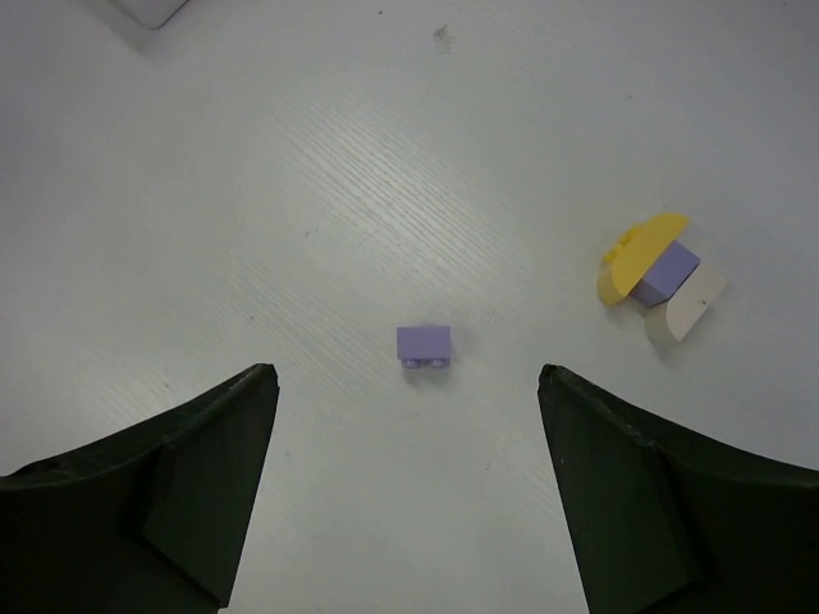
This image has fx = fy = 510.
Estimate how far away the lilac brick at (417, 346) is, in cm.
29.3
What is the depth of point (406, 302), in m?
0.333
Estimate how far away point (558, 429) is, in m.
0.129
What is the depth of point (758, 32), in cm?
34.7
